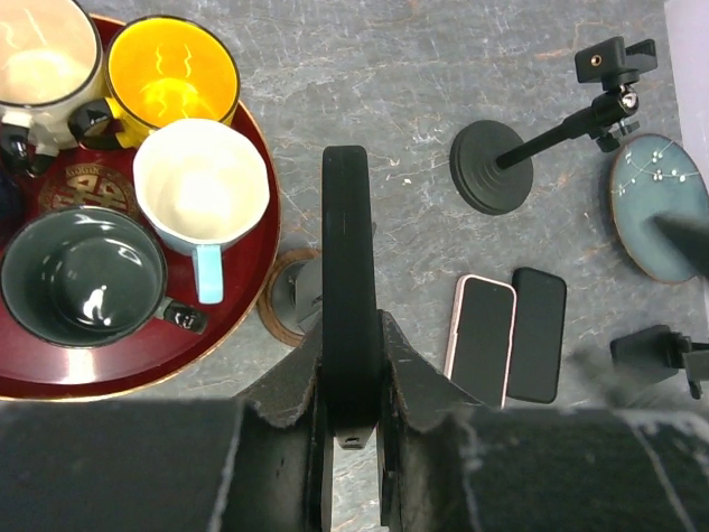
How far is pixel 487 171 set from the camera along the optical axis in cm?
49.5

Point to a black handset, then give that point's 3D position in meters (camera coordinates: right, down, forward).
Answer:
(538, 334), at (0.212, 0.079, 0.501)

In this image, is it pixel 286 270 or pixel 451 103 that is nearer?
pixel 286 270

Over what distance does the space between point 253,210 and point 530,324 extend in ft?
1.160

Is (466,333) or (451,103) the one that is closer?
(466,333)

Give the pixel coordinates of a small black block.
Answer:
[659, 354]

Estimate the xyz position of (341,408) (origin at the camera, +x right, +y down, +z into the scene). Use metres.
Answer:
(-0.003, 0.031, 0.097)

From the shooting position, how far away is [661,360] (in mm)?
583

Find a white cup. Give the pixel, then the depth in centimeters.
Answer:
[37,54], 32.2 centimeters

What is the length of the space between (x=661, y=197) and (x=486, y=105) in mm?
312

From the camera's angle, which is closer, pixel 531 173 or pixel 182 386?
pixel 182 386

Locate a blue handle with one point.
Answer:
[208,274]

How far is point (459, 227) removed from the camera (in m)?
0.490

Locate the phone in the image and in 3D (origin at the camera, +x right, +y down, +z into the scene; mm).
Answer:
(345, 255), at (-2, -2, 106)

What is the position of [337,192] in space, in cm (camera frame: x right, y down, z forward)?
(-0.4, -1.9, 11.4)

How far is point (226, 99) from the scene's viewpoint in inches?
13.22

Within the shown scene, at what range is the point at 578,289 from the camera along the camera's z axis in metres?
0.547

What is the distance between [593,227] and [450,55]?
0.946 ft

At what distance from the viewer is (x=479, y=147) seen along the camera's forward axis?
49.5 cm

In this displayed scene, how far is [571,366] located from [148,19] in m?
0.551

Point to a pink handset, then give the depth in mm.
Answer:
(482, 339), 470 mm

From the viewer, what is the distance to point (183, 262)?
0.371 metres

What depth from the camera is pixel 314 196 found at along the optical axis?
0.430 meters
